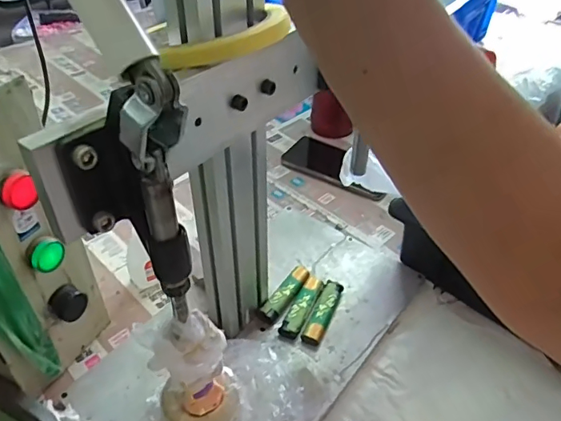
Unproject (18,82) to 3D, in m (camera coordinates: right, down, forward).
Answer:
(-0.181, -0.088, 0.328)

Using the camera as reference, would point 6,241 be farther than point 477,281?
Yes

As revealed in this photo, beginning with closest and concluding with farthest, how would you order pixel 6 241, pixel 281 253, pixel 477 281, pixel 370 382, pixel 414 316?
pixel 477 281
pixel 6 241
pixel 370 382
pixel 414 316
pixel 281 253

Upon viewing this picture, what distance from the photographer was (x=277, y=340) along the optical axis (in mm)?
485

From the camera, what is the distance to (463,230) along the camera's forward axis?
22.8 cm

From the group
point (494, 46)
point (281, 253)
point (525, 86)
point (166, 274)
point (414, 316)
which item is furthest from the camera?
point (494, 46)

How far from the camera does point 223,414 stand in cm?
38.9

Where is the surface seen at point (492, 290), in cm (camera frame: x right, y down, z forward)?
(10.8, 4.1, 24.3)

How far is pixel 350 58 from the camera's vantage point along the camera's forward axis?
194mm

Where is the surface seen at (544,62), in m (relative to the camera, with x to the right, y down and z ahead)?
(0.558, -0.312, 1.005)

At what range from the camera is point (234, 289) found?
0.456m

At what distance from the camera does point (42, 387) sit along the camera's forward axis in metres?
0.453

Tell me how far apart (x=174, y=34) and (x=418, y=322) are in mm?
380

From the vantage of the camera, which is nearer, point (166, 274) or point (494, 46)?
point (166, 274)

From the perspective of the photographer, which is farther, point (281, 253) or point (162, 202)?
point (281, 253)

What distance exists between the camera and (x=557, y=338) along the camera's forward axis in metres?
0.233

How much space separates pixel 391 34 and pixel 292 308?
365 mm

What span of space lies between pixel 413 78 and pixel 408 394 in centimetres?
35.5

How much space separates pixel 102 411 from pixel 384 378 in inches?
10.46

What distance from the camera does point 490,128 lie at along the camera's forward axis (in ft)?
0.641

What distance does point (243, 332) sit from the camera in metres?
0.495

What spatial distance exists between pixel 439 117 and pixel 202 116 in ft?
0.504

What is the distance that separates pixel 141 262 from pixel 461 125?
418 millimetres
